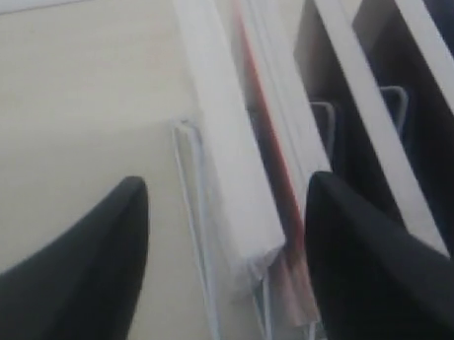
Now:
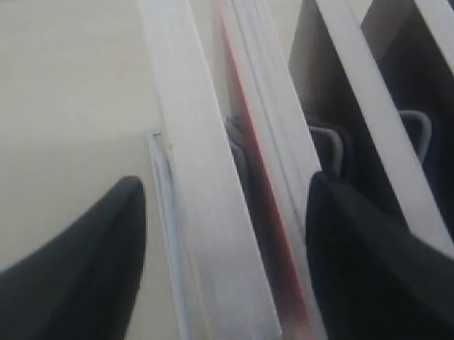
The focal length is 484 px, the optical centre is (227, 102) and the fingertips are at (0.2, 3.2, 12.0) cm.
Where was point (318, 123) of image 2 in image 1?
[317, 99]
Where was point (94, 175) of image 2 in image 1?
[125, 159]
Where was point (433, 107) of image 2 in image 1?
[411, 84]
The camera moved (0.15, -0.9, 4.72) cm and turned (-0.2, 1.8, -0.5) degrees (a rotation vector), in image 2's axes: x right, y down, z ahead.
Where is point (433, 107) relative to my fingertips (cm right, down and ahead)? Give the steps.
Same point in image 1: (411, 84)
Lens distortion: small
With the camera's turn undone = (411, 84) rotated by (0.2, -1.8, 0.5) degrees = (394, 84)
Disparity in x = 394 − 433 = -39 px
Pixels from centre = 394 − 227 = 167 px
Depth = (focal length × move right − pixels from centre × move ahead) / disparity = (484 × 0.15 − 167 × 4.72) / (-39) = (72.6 − 788.24) / (-39) = -715.64 / (-39) = 18.3 cm
Right of the camera = (x − centre x) × depth / focal length = (433 − 227) × 18.3 / 484 = 7.8 cm
Down from the camera = (y − centre y) × depth / focal length = (107 − 102) × 18.3 / 484 = 0.2 cm
Offset = (right, down, depth) − fingertips = (7.8, 0.2, 18.3) − (0.2, 3.2, 12.0) = (7.6, -3.0, 6.3) cm
Would the fingertips close on that exact spot? no
